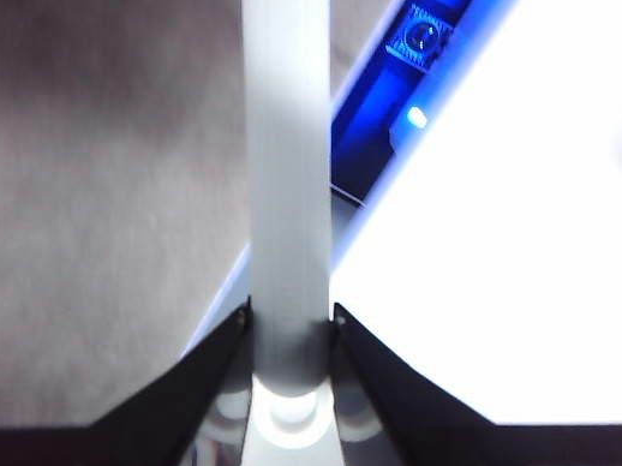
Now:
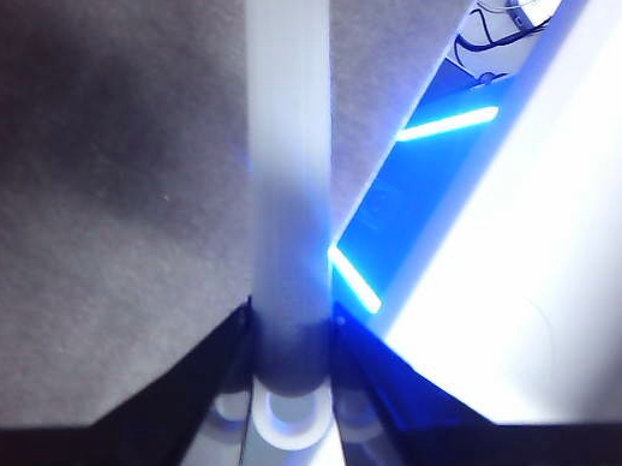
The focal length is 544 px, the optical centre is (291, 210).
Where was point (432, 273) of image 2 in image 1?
[513, 19]
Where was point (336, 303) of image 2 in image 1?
on the gripper
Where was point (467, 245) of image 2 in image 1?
out of view
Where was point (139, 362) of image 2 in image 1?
[213, 99]
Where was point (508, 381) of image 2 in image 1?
[587, 144]
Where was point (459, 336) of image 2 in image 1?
[537, 93]
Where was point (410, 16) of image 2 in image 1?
out of view
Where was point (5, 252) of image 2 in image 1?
out of view
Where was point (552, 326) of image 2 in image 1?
out of view
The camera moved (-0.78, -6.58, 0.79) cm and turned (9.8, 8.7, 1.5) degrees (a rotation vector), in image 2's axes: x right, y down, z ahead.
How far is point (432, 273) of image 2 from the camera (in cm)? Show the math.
In image 1: (513, 19)
Lens distortion: small
With the camera's turn undone = (513, 19) rotated by (-9.8, -8.7, -1.5) degrees = (411, 121)
Shift in y = 121 − 273 = -152 px
Pixels from centre = 121 − 210 = -89 px
Depth = (focal length × move down − pixels from centre × move ahead) / shift = (544 × (-6.58) − (-89) × 0.79) / (-152) = (-3579.52 − (-70.31)) / (-152) = -3509.21 / (-152) = 23.1 cm
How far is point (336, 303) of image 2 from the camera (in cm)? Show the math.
In image 1: it moves with the camera, so can't triangulate
Depth by eye ≈ 13.1 cm
